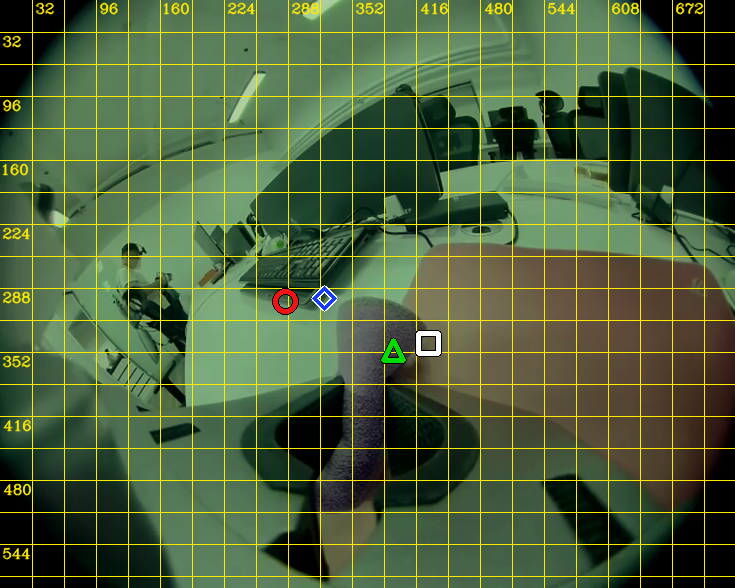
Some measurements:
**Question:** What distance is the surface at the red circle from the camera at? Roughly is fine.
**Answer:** 0.27 m.

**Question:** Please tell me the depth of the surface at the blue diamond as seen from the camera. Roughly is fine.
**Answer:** 0.26 m.

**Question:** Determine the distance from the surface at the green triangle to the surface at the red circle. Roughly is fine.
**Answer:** 0.23 m.

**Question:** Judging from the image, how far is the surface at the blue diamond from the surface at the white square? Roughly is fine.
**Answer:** 0.17 m.

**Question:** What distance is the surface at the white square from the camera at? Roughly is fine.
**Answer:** 0.13 m.

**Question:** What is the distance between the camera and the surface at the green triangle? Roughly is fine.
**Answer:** 0.10 m.

